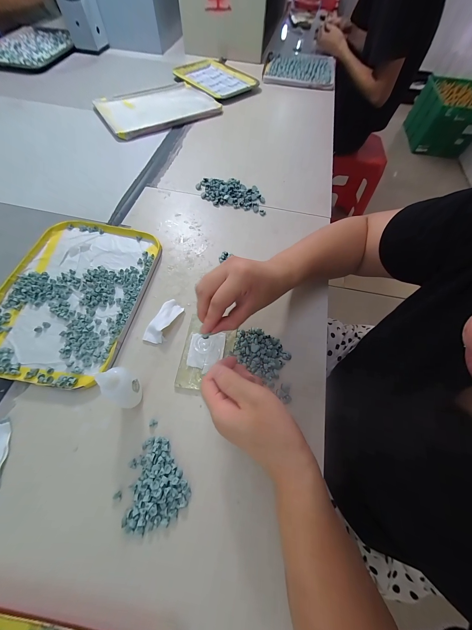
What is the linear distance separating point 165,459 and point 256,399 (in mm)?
142

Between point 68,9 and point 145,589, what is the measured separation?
4.650 feet

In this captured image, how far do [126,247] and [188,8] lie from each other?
1014mm

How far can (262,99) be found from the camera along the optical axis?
709mm

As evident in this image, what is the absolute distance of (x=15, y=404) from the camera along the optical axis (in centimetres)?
26.8

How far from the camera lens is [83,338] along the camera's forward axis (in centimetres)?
30.4

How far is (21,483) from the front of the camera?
0.232 meters

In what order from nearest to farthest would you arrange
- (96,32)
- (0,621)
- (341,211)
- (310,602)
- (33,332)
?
(310,602) < (0,621) < (33,332) < (96,32) < (341,211)

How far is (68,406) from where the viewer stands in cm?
27.1

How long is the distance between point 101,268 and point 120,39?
53.35 inches

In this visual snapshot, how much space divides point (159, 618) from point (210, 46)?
1.500 meters

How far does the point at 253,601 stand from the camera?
0.732 ft

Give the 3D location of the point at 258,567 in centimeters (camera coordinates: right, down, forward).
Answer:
(2.4, 26.9, 23.0)

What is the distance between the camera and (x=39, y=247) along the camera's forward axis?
0.372 metres

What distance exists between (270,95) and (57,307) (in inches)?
35.64

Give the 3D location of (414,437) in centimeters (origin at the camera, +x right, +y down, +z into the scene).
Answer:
(24.9, 17.0, 30.1)

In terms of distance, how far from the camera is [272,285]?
24.4 cm

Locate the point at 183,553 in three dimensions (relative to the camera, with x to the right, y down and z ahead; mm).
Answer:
(-53, 239, 216)

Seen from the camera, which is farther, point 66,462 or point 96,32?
point 96,32

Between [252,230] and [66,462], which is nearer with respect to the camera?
[66,462]

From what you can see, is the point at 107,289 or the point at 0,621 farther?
the point at 107,289

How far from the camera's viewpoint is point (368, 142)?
1.090 m

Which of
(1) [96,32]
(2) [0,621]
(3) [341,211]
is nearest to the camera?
(2) [0,621]
